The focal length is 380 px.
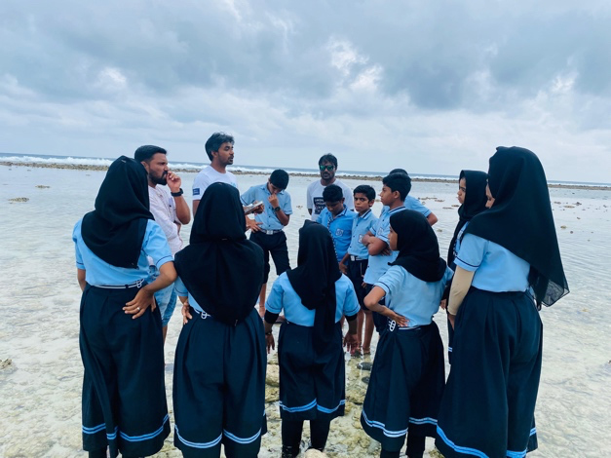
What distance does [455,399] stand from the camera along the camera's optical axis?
256cm

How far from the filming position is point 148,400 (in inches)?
105

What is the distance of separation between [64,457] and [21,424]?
2.19 feet

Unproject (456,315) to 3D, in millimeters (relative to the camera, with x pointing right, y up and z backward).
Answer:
(1088, -621, -2707)

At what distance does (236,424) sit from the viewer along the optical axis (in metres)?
2.50

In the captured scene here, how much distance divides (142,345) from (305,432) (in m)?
1.70

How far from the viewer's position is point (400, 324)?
2.80m

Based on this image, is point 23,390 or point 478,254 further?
point 23,390

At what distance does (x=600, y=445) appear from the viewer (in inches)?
132

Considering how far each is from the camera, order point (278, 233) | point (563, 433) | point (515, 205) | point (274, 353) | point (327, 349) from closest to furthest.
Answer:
point (515, 205), point (327, 349), point (563, 433), point (274, 353), point (278, 233)

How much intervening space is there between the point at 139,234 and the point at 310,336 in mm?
1455

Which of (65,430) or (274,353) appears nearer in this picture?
(65,430)

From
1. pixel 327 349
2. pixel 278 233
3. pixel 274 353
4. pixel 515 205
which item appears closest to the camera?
pixel 515 205

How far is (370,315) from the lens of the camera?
461cm

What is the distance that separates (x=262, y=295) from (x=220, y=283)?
12.0 ft

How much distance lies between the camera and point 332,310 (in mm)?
2928

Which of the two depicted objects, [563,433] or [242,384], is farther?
[563,433]

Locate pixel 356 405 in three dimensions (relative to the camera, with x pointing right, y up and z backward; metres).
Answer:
(0.52, -1.81, -3.84)

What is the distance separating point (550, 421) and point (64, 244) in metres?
11.0

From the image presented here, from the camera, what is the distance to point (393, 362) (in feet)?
8.99

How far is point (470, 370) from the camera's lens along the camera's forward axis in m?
2.51

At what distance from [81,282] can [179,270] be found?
3.47 feet

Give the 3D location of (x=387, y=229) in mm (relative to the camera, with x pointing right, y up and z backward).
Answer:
(918, -5, -4215)
